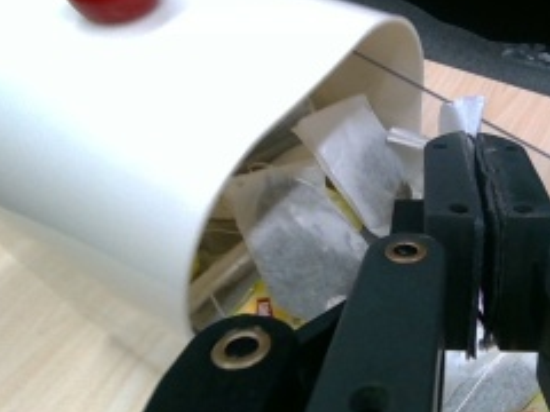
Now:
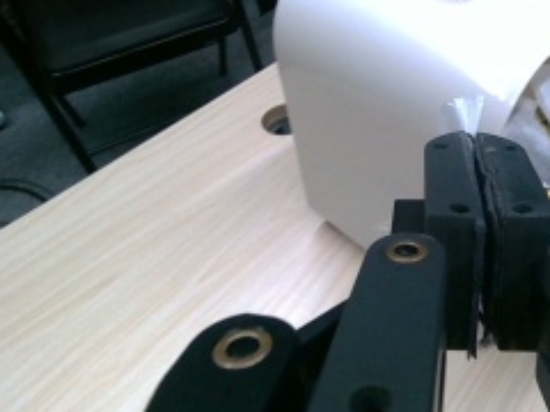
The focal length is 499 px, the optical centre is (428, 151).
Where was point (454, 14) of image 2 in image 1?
[119, 63]
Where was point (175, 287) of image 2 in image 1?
out of view
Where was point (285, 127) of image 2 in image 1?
hidden
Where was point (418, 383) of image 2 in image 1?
on the gripper
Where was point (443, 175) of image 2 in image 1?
on the gripper
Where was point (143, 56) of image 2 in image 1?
out of view
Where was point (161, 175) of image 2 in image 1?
out of view
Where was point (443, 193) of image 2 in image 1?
on the gripper
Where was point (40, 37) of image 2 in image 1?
out of view
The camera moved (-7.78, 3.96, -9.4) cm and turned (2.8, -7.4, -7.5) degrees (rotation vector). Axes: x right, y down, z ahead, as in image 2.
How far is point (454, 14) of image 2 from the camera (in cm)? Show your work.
Match in image 1: (119, 63)
Lens distortion: small
With the camera's turn undone = (119, 63) rotated by (-2.8, 7.4, 7.5) degrees = (215, 60)
Disparity in x = 215 - 454 = -239 px
Pixels from centre = 215 - 428 = -213 px
Depth = (focal length * move right - pixels from centre * move ahead) / disparity = (499 * (-7.78) - (-213) * (-9.4)) / (-239) = (-3882.22 - 2002.2) / (-239) = -5884.42 / (-239) = 24.6 cm
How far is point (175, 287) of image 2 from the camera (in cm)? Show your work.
Match in image 1: out of view, so can't triangulate
Depth by eye ≈ 37.1 cm
